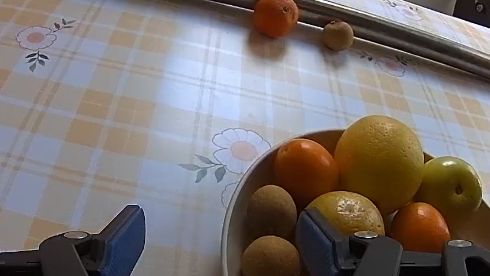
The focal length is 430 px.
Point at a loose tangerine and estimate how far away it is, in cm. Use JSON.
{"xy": [275, 15], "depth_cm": 36.0}
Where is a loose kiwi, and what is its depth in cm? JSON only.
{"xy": [338, 35], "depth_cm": 37.8}
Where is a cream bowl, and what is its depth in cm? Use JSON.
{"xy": [228, 243], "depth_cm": 19.0}
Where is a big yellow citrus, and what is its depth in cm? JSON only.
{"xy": [378, 162], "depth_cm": 22.4}
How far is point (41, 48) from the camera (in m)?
0.30
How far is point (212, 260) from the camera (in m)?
0.21
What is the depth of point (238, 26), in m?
0.38
